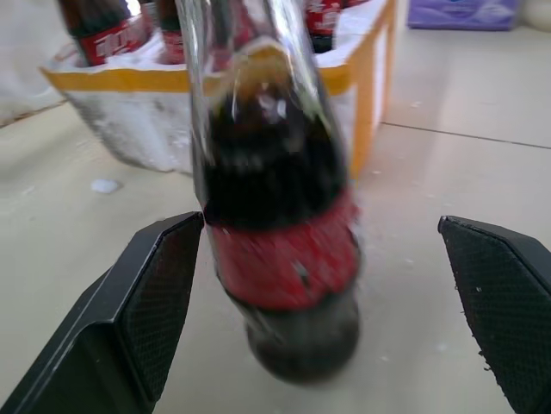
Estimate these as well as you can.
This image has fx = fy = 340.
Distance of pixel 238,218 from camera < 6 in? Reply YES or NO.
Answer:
YES
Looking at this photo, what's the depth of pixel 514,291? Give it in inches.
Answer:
approximately 2.7 in
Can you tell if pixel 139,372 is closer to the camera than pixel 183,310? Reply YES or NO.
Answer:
YES
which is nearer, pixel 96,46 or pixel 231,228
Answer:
pixel 231,228
